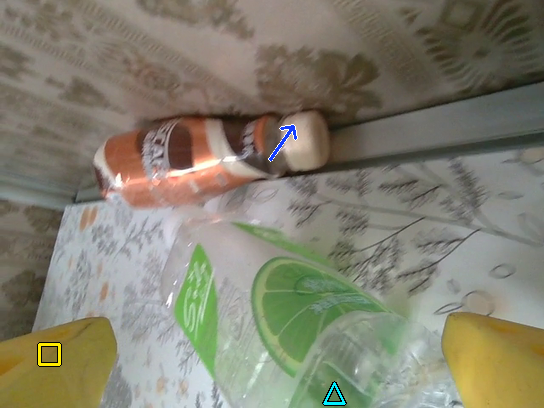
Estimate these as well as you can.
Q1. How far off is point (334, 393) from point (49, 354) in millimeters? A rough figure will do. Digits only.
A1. 69

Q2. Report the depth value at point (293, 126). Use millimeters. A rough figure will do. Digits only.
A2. 181

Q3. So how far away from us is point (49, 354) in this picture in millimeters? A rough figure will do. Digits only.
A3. 69

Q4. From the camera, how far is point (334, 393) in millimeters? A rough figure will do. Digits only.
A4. 88

